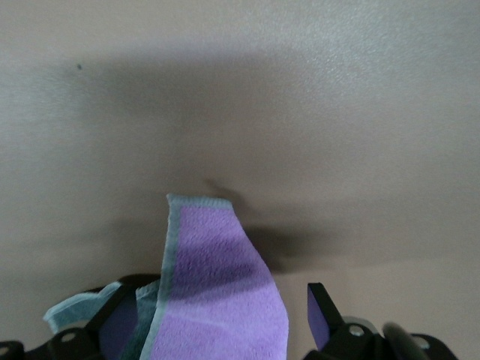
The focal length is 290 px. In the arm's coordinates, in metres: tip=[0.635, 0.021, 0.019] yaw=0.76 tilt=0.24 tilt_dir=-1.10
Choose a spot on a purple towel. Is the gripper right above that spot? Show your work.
Purple towel: pixel (220, 309)
Where the gripper would land: (224, 278)
Offset right in the image ≈ -0.002 m
Offset up in the image ≈ -0.021 m
Image right, in the arm's axes = (cos(yaw), sin(yaw)) = (cos(0.76), sin(0.76)) = (0.725, 0.689)
Image up, in the arm's axes = (-sin(yaw), cos(yaw)) = (-0.689, 0.725)
Move = offset right × image right + offset up × image up = -0.002 × (0.725, 0.689) + (-0.021) × (-0.689, 0.725) = (0.013, -0.017) m
Goal = tip + move = (0.635, 0.021) + (0.013, -0.017) = (0.648, 0.004) m
Distance to move = √(0.013² + (-0.017)²) = 0.021 m
Lined up (within 0.02 m)? 0.021 ≥ 0.02, so no
